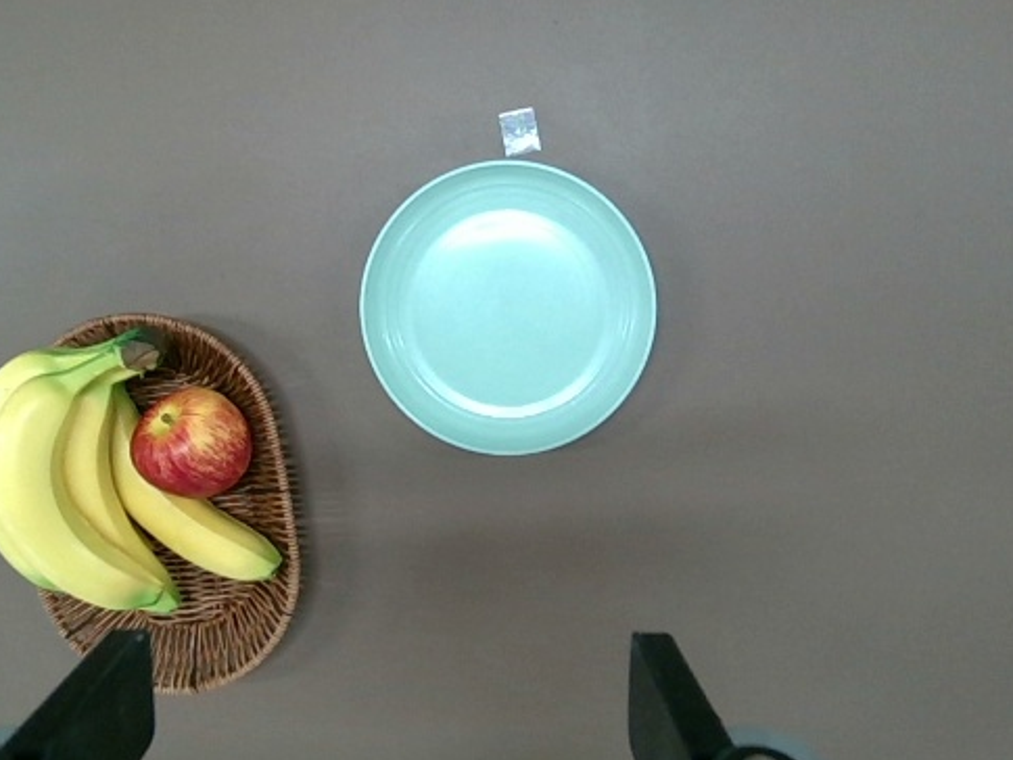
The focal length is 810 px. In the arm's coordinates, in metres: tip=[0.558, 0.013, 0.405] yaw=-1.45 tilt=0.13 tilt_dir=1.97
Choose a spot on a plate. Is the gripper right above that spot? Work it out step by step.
Plate: pixel (506, 291)
Where the gripper would land: (502, 360)
Offset right in the picture ≈ 0.003 m
Offset up in the picture ≈ 0.047 m
Picture right, in the arm's axes = (cos(yaw), sin(yaw)) = (cos(-1.45), sin(-1.45)) = (0.121, -0.993)
Picture up, in the arm's axes = (-sin(yaw), cos(yaw)) = (0.993, 0.121)
Move = offset right × picture right + offset up × picture up = 0.003 × (0.121, -0.993) + 0.047 × (0.993, 0.121) = (0.047, 0.003) m
Target = tip + move = (0.558, 0.013) + (0.047, 0.003) = (0.605, 0.016) m
Length of the move = √(0.047² + 0.003²) = 0.047 m
Lined up (within 0.02 m)? 0.047 ≥ 0.02, so no
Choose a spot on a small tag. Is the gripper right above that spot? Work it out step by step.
Small tag: pixel (519, 130)
Where the gripper would land: (502, 360)
Offset right in the picture ≈ 0.012 m
Offset up in the picture ≈ 0.156 m
Picture right, in the arm's axes = (cos(yaw), sin(yaw)) = (cos(-1.45), sin(-1.45)) = (0.121, -0.993)
Picture up, in the arm's axes = (-sin(yaw), cos(yaw)) = (0.993, 0.121)
Move = offset right × picture right + offset up × picture up = 0.012 × (0.121, -0.993) + 0.156 × (0.993, 0.121) = (0.156, 0.007) m
Target = tip + move = (0.558, 0.013) + (0.156, 0.007) = (0.714, 0.020) m
Length of the move = √(0.156² + 0.007²) = 0.156 m
Lined up (within 0.02 m)? 0.156 ≥ 0.02, so no
